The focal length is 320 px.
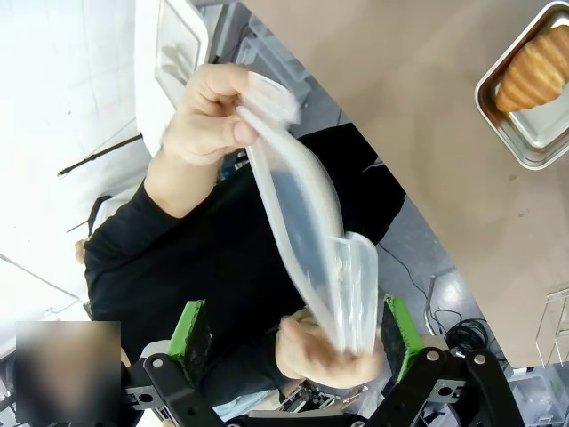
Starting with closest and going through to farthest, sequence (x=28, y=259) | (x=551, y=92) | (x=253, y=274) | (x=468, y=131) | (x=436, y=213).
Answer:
(x=551, y=92) < (x=468, y=131) < (x=436, y=213) < (x=253, y=274) < (x=28, y=259)

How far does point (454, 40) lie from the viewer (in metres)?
0.34

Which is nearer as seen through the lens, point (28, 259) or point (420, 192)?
point (420, 192)

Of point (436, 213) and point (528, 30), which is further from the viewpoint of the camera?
point (436, 213)

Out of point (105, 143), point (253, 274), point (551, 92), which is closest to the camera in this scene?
point (551, 92)

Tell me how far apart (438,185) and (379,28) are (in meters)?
0.27

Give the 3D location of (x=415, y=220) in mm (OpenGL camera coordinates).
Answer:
(714, -34, -1668)

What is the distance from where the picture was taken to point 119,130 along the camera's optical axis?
7.893 ft

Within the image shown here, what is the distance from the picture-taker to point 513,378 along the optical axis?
1.40 meters

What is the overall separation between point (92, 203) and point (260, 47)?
2.30 metres

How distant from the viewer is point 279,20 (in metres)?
0.56

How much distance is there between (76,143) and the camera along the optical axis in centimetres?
218.8

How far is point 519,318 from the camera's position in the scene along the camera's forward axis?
446mm

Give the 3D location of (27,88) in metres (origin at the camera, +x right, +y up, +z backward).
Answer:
(-1.658, 0.805, -1.473)

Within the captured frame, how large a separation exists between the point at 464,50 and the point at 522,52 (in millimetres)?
98

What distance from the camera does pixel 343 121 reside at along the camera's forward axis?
1.79 metres

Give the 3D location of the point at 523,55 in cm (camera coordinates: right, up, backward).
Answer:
(26.3, 17.5, -25.4)

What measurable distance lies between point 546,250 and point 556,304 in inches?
4.22

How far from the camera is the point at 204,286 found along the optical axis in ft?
1.87

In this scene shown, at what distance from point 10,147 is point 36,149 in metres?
0.24

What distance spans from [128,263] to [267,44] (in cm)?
169.9

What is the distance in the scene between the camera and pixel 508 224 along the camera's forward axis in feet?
1.33

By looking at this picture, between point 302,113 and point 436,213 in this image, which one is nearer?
point 436,213
